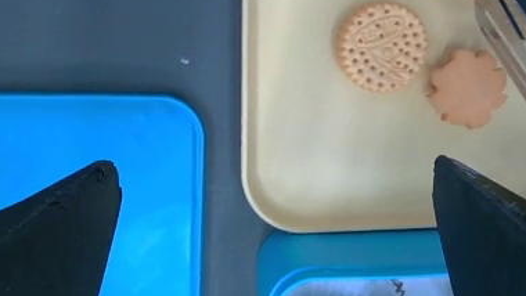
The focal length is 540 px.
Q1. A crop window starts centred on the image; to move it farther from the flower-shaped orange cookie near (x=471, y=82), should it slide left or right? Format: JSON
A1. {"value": "left"}

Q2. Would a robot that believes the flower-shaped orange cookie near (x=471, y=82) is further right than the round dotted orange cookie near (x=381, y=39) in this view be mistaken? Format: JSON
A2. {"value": "no"}

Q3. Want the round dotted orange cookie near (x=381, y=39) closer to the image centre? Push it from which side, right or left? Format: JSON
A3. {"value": "right"}

